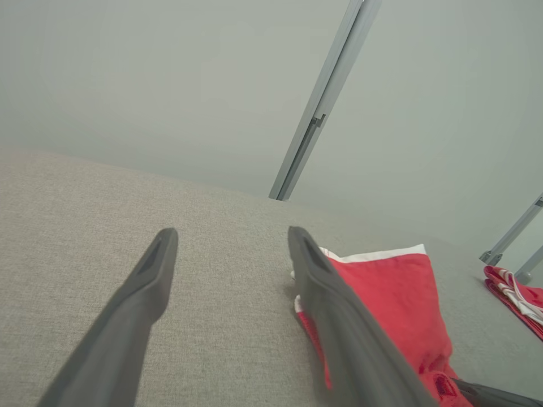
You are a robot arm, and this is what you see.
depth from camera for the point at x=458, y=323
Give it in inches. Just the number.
13.8
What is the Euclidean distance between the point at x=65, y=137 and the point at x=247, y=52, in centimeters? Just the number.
45.6
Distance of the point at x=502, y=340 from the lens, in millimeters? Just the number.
358
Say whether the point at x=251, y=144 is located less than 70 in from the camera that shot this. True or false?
true
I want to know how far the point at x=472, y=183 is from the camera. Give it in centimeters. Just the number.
97.7
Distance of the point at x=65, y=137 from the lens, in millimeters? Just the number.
577
